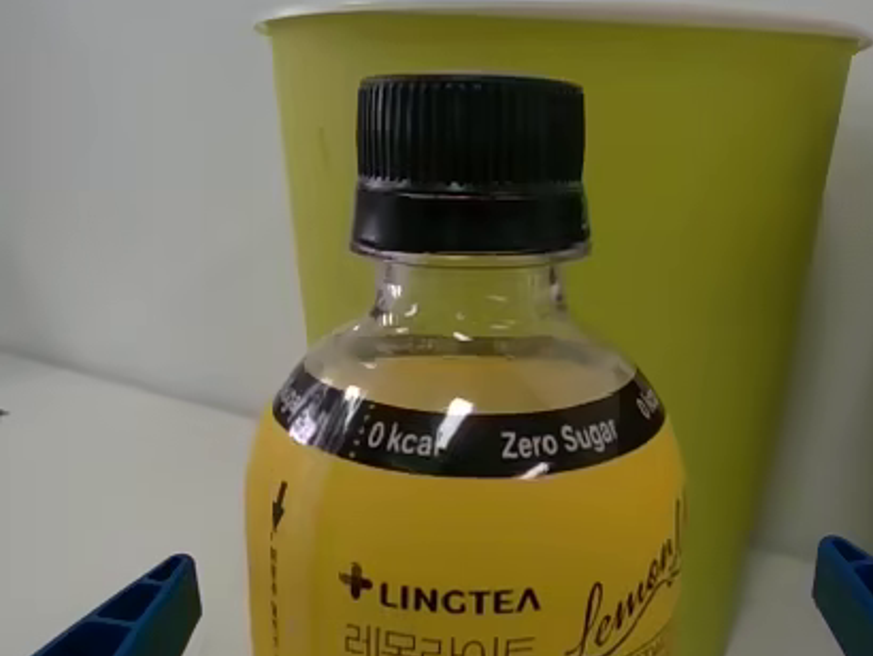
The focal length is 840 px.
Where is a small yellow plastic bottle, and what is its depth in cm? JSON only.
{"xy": [467, 554], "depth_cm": 9.1}
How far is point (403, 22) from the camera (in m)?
0.209
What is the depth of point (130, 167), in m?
0.555
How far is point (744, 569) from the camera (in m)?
0.385
